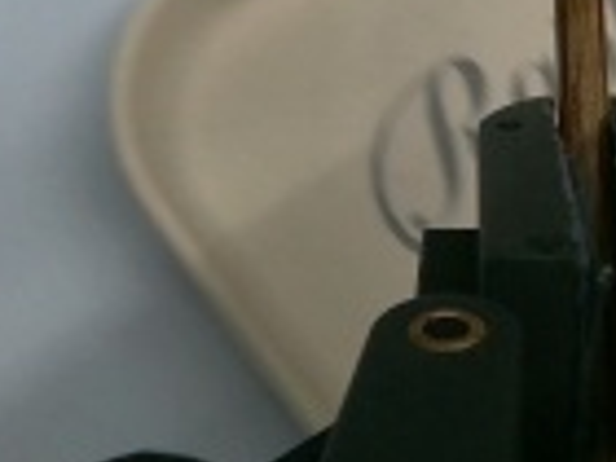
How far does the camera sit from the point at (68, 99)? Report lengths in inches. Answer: 6.7 in
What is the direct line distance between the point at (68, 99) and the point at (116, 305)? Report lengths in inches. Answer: 1.5 in
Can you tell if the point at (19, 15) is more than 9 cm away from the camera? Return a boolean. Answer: True
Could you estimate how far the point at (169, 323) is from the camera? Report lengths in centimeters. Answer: 15.6 cm
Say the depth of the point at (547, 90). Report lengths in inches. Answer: 6.6 in
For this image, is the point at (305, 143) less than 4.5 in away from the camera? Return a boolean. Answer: False
